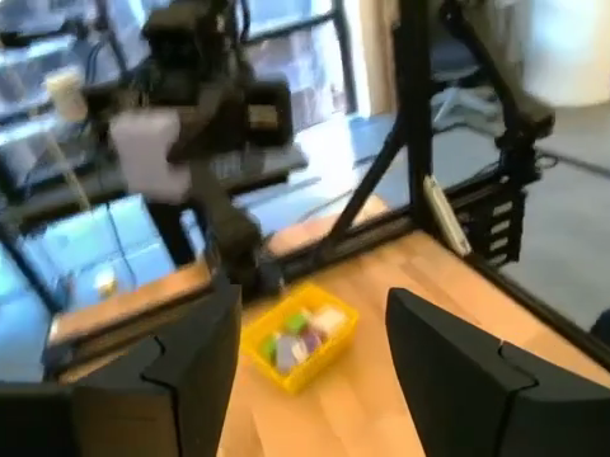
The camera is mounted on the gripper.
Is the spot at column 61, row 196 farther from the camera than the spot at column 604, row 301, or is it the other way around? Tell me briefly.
The spot at column 604, row 301, I'd say.
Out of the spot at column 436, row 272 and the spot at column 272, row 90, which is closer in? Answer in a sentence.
I'd say the spot at column 272, row 90.
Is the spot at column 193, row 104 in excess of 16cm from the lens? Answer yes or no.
yes
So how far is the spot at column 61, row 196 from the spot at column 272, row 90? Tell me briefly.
Around 85.3cm.
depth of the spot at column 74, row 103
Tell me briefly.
123.4cm from the camera.
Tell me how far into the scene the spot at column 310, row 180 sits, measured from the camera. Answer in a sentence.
It's roughly 287.7cm from the lens.
